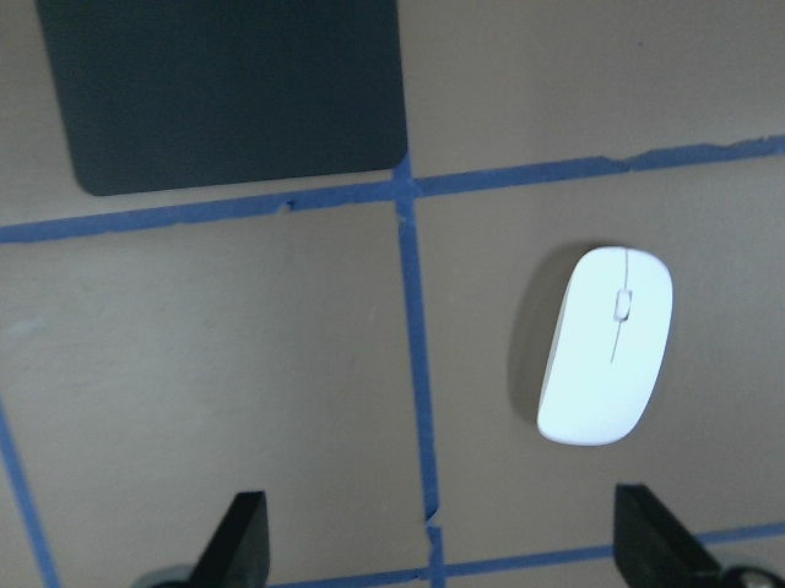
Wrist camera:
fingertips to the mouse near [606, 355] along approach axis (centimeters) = 14.7
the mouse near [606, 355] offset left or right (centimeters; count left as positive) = -10.1
